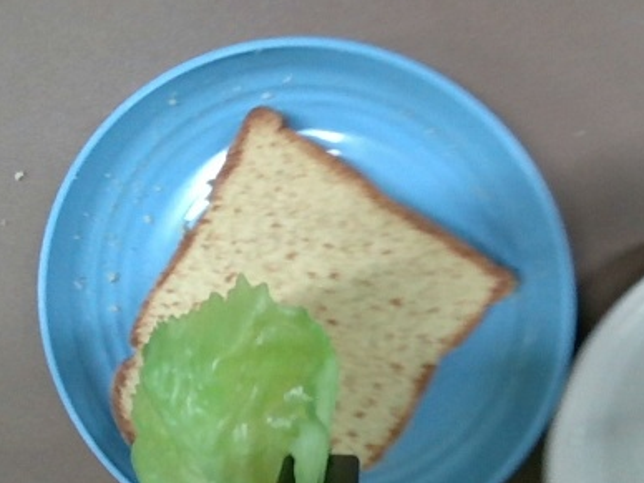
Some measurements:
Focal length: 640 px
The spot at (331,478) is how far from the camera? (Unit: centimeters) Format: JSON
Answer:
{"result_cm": 14}
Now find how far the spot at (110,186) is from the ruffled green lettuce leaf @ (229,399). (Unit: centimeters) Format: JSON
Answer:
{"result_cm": 13}
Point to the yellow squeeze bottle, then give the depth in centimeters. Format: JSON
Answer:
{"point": null, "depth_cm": null}
